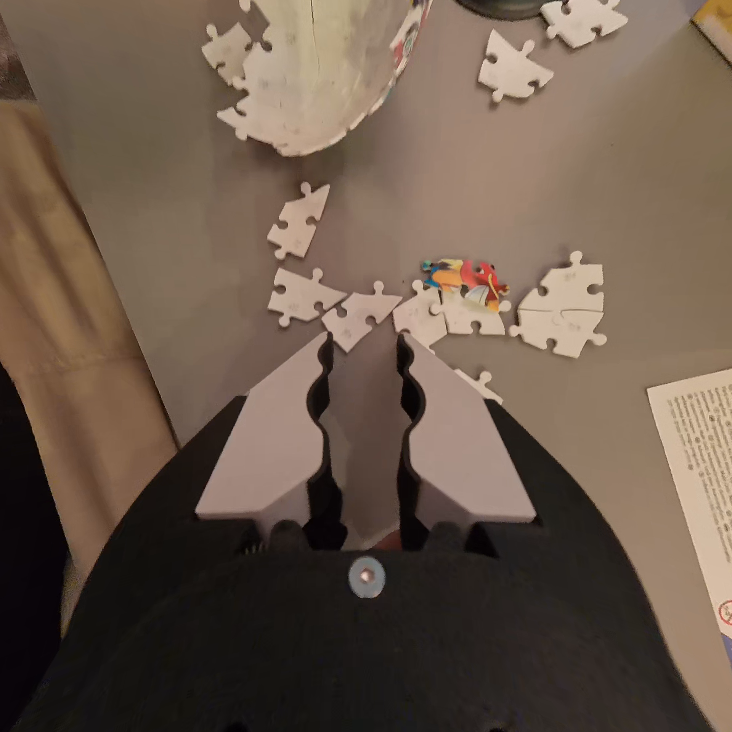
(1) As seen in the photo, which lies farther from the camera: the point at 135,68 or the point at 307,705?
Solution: The more distant is the point at 135,68.
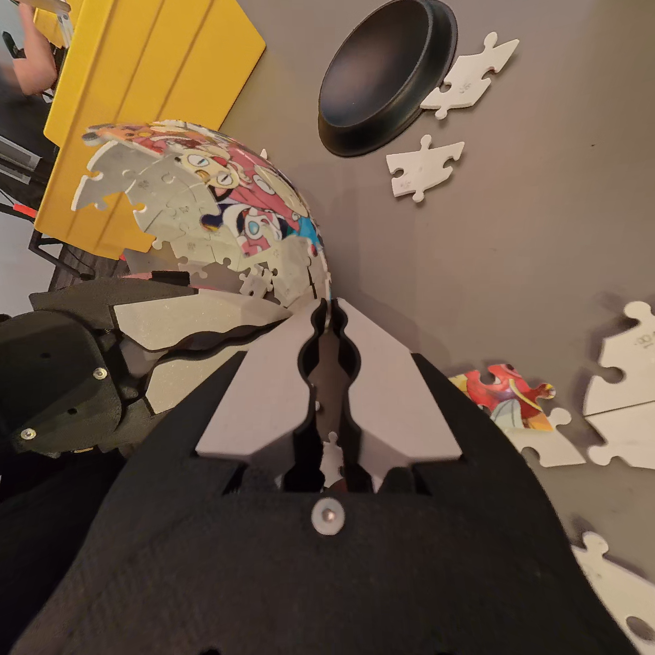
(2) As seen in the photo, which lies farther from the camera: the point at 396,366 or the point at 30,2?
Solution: The more distant is the point at 30,2.
